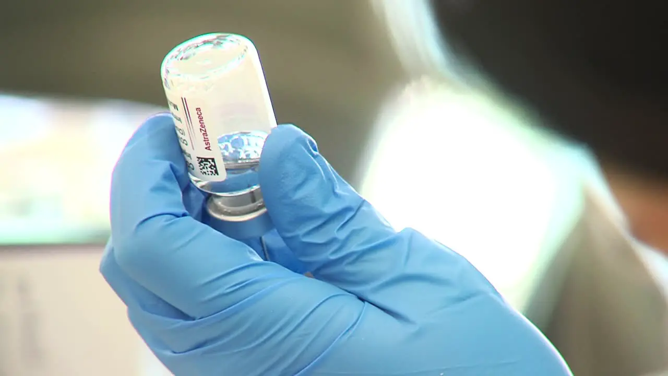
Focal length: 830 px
what is distance between the vial label at column 197, row 137 and the glass vaccine vial at column 222, row 125
0.7 centimetres

Camera distance of the point at column 476, row 283?
20.3 centimetres

distance camera the vial label at column 197, row 137
19.0 centimetres

